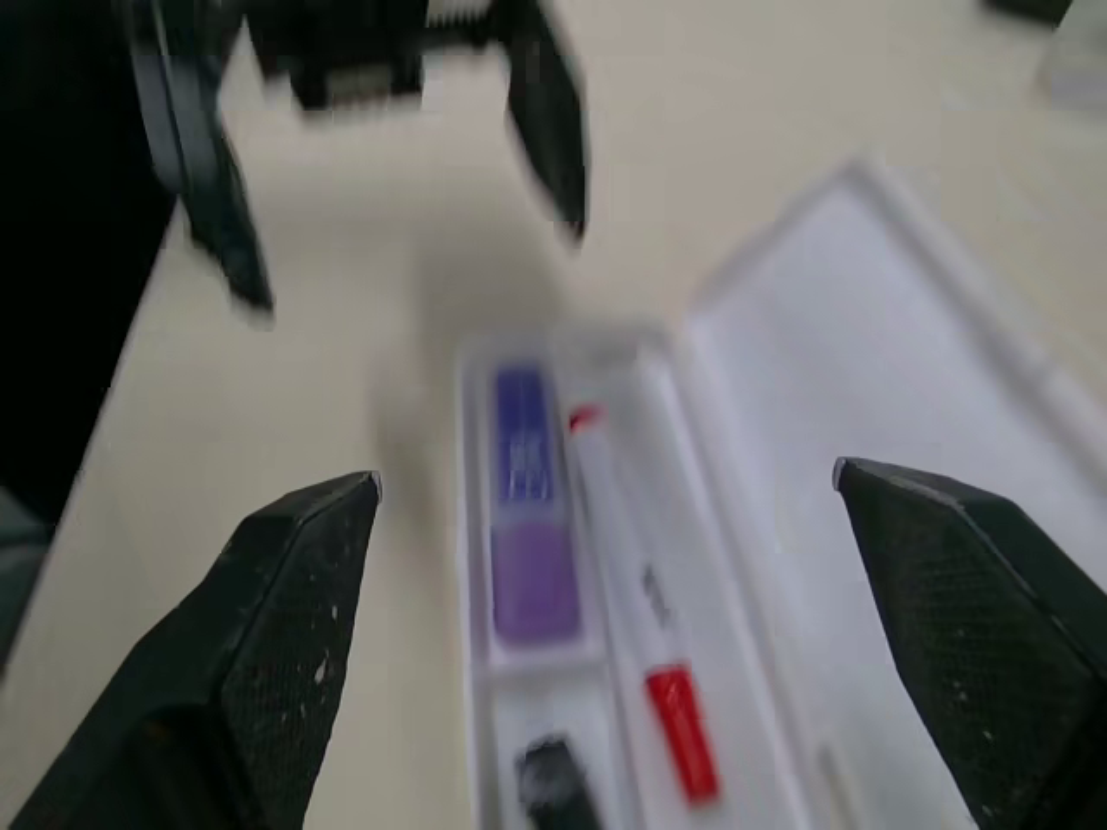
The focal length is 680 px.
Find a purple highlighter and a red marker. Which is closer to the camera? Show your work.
Purple highlighter: at (537, 600), depth: about 20.5 cm
Red marker: at (628, 569), depth: about 22.7 cm
Depths: 20.5 < 22.7
Closer: purple highlighter
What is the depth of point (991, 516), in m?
0.072
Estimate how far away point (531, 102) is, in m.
0.179
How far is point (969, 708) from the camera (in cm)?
7.2
